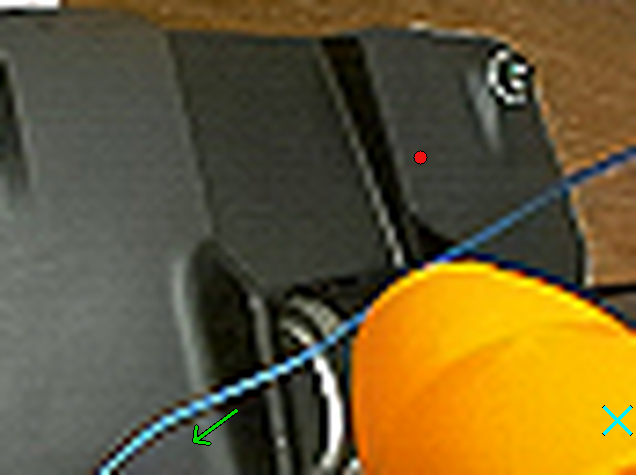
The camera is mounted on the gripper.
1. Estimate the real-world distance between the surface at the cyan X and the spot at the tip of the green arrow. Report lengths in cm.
33.2 centimetres.
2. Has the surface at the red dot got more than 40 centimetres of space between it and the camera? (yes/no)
Yes.
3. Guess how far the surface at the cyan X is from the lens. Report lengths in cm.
12.9 centimetres.
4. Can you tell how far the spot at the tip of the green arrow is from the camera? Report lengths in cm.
41.6 centimetres.
